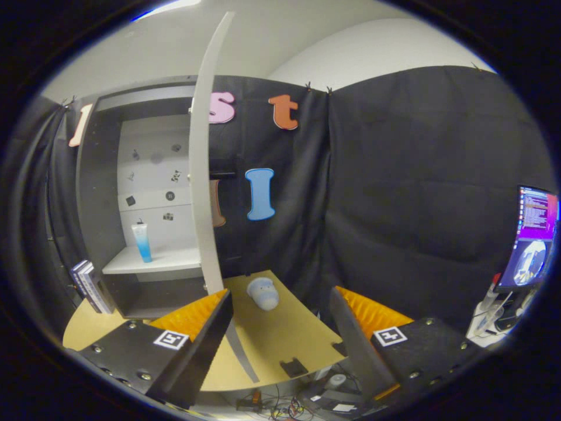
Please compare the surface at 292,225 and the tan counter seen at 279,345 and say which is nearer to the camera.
the tan counter seen at 279,345
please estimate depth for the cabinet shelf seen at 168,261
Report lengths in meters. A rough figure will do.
0.49 meters
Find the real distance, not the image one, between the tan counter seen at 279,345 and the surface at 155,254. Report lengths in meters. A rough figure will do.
0.55 meters
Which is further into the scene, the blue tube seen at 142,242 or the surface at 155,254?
the surface at 155,254
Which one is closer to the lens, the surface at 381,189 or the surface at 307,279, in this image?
the surface at 381,189
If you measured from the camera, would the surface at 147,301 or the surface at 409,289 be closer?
the surface at 147,301
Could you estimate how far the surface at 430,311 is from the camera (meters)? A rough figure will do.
0.56 meters
